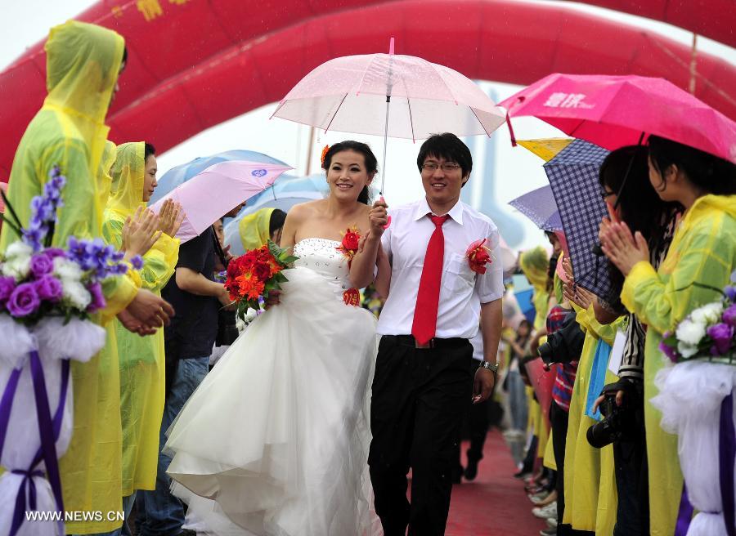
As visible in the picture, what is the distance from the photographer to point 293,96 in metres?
5.07

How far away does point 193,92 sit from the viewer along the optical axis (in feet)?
33.7

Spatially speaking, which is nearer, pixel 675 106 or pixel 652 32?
pixel 675 106

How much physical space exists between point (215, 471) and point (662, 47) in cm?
672

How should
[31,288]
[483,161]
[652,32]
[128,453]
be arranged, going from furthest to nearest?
[483,161], [652,32], [128,453], [31,288]

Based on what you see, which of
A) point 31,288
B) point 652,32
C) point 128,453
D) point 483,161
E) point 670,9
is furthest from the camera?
point 483,161

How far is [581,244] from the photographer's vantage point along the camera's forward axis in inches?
160

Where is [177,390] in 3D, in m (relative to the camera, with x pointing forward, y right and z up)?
(5.68, -1.11, -0.72)

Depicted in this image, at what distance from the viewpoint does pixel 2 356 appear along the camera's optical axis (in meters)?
3.12

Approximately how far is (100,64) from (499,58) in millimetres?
7041

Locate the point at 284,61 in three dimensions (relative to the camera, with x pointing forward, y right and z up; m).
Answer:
(10.05, -0.87, 2.14)

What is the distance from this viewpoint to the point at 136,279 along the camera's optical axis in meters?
3.61

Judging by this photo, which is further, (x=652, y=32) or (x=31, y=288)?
(x=652, y=32)

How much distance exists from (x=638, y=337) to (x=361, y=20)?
6.77m

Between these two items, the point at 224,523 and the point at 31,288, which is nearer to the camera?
the point at 31,288

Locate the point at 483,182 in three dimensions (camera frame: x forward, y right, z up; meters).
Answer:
(13.78, 1.65, 1.21)

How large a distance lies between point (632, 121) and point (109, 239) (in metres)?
2.45

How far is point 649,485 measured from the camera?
350 centimetres

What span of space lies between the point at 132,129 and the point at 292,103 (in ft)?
16.2

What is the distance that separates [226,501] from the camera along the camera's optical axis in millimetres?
5012

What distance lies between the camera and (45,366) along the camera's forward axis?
10.6 feet

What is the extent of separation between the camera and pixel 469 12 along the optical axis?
32.0 ft

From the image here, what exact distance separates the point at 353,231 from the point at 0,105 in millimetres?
4679
